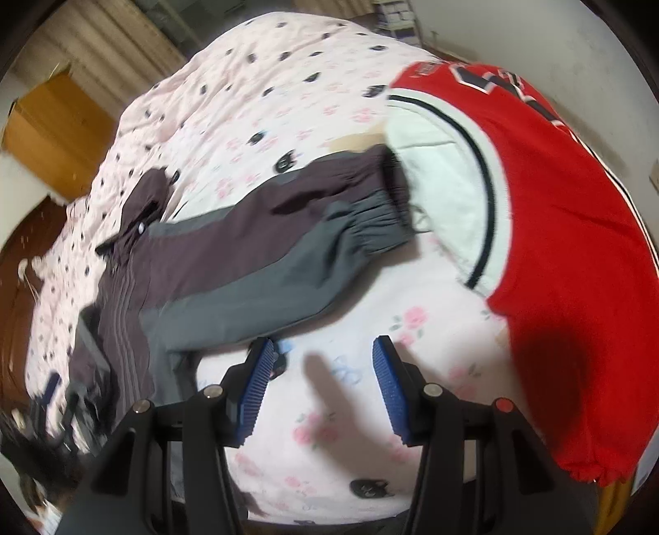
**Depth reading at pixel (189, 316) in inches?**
Roughly 7.0 inches from the viewpoint.

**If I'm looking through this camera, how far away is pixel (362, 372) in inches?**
Close to 5.2 inches.

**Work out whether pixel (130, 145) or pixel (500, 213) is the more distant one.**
Pixel (130, 145), I'd say.

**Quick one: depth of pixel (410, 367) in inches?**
The camera is 3.6 inches from pixel (410, 367).

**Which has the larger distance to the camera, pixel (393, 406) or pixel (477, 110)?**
Looks like pixel (477, 110).

